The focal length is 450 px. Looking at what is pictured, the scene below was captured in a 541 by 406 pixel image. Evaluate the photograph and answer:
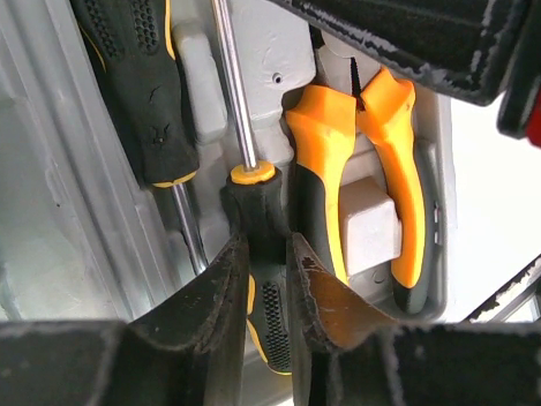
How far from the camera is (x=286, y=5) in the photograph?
0.252 ft

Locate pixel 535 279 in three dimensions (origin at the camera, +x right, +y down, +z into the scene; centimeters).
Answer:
(15.2, 4.4, 25.7)

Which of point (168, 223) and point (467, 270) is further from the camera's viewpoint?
point (467, 270)

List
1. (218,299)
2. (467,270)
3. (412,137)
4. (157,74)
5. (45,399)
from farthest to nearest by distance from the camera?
(467,270)
(412,137)
(157,74)
(218,299)
(45,399)

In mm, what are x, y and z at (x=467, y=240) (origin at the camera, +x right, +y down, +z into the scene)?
(98, 19, 222)

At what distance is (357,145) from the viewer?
0.542 ft

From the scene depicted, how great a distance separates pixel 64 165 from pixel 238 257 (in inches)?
2.12

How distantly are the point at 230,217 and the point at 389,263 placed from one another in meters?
0.085

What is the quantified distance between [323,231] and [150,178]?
2.33 inches

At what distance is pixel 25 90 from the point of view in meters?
0.112

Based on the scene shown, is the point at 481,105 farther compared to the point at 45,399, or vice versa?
the point at 481,105

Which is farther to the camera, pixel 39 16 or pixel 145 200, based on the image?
pixel 145 200

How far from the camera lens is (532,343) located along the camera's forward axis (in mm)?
34

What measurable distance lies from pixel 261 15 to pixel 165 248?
0.253 feet

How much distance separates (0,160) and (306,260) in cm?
8.8

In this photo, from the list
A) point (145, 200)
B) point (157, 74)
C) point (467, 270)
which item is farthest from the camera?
point (467, 270)

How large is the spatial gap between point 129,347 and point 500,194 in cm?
22.4

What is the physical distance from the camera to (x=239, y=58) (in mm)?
128

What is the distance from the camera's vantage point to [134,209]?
0.134m

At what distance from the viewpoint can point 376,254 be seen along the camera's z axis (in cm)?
17.3

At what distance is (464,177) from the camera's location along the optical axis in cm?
20.7

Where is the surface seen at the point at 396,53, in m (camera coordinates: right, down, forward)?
(0.016, -0.020, 0.058)

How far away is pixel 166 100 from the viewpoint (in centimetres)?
11.8
